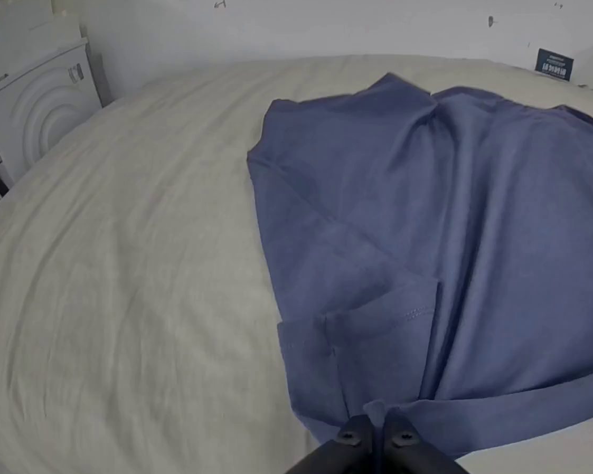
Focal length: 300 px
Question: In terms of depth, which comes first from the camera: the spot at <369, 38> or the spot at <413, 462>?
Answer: spot at <413, 462>

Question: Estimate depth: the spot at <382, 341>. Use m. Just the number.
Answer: 0.143

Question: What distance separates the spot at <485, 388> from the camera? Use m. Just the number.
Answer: 0.113

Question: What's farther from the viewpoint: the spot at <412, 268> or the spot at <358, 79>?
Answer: spot at <358, 79>

